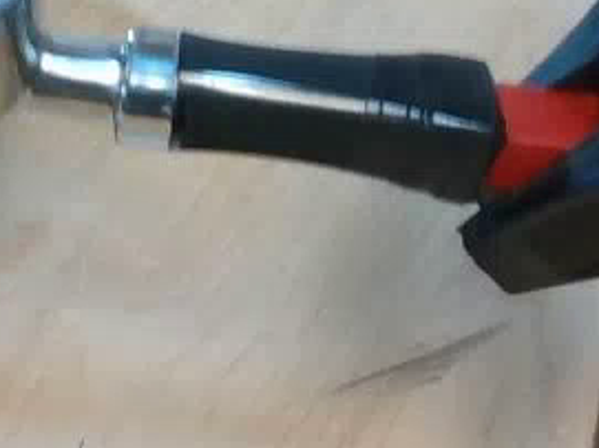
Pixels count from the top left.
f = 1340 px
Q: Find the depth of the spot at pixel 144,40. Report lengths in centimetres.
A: 28.8
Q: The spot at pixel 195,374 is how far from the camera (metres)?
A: 0.417
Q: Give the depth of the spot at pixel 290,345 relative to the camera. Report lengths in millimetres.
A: 431
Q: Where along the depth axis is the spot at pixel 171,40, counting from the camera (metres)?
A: 0.289
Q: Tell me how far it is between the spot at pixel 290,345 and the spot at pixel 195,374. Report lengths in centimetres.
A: 3.4
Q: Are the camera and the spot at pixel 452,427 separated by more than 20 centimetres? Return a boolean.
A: True
